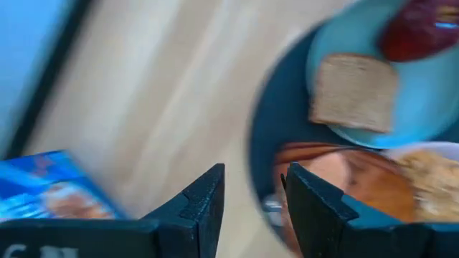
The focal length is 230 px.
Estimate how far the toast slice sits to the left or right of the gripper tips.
Right by 13.8 cm.
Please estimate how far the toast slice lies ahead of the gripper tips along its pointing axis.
~18.1 cm.
